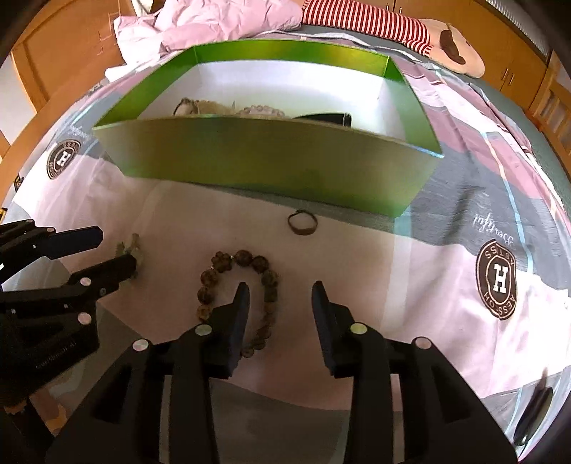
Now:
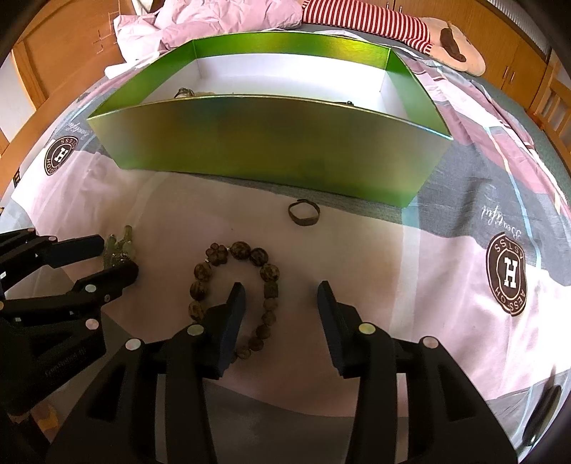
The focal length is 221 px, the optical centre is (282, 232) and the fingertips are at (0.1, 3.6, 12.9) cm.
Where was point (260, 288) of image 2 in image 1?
[261, 293]
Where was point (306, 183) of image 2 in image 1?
[305, 194]
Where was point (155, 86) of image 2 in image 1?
[157, 94]
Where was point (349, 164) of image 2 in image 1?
[345, 178]
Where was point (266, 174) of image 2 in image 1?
[266, 185]
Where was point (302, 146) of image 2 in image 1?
[300, 162]
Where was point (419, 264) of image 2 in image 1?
[410, 270]
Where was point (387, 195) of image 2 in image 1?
[381, 206]
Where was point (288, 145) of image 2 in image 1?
[288, 161]
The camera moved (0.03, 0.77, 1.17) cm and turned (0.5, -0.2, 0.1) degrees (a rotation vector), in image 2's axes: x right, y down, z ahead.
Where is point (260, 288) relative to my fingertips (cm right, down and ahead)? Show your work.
In image 1: (261, 293)
Lens distortion: small
With the camera's turn undone = (261, 293) rotated by (-0.5, 0.2, -0.1) degrees = (262, 295)
Shift in y = 295 - 288 = 7 px, too small to triangulate
Estimated depth ~ 12.5 cm
Right of the camera = (x - centre x) * depth / focal length = (260 - 282) * 12.5 / 221 = -1.2 cm
Down from the camera = (y - centre y) * depth / focal length = (288 - 232) * 12.5 / 221 = 3.2 cm
From the fingertips = (right, down, depth) - fingertips = (-1.2, 3.2, 12.5) - (0.1, 3.6, 12.9) = (-1.3, -0.4, -0.4) cm
If I closed now, would that point be between the fingertips? yes
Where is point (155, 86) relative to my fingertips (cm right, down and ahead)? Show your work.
In image 1: (157, 94)
Lens distortion: too large to triangulate
Estimated depth ~ 18.5 cm
Right of the camera ~ -15.0 cm
Down from the camera ~ -17.2 cm
From the fingertips = (right, down, depth) - fingertips = (-15.0, -17.2, 18.5) - (0.1, 3.6, 12.9) = (-15.1, -20.8, 5.6) cm
If I closed now, would that point be between the fingertips? no
